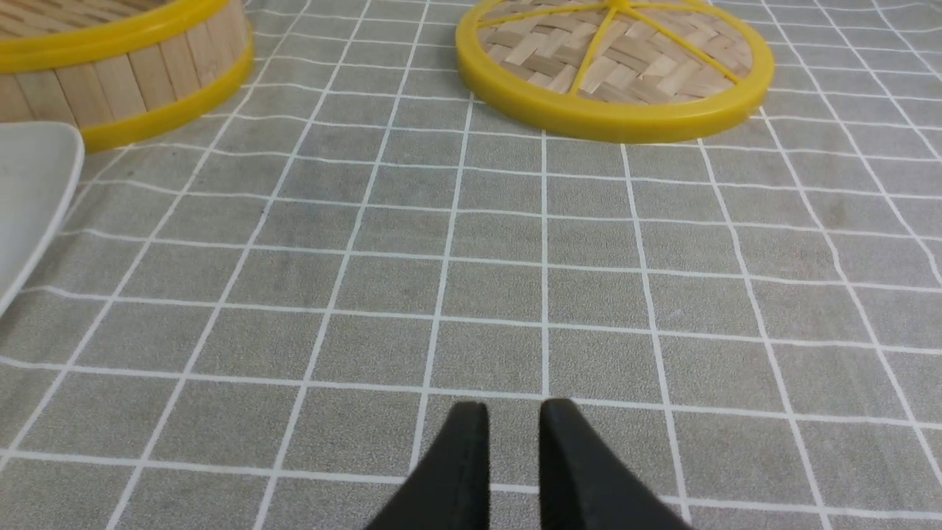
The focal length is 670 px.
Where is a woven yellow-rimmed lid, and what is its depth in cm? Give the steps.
Position in the image: (616, 71)
Opposite edges: (460, 71), (772, 71)
Span in pixels = 772 - 460 = 312 px
Physical span ~ 21.3 cm
Distance from the camera = focal length * physical span / span in pixels = 670 * 21.3 / 312 = 45.7 cm
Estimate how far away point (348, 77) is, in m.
0.47
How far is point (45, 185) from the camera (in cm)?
33.6
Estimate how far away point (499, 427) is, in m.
0.26
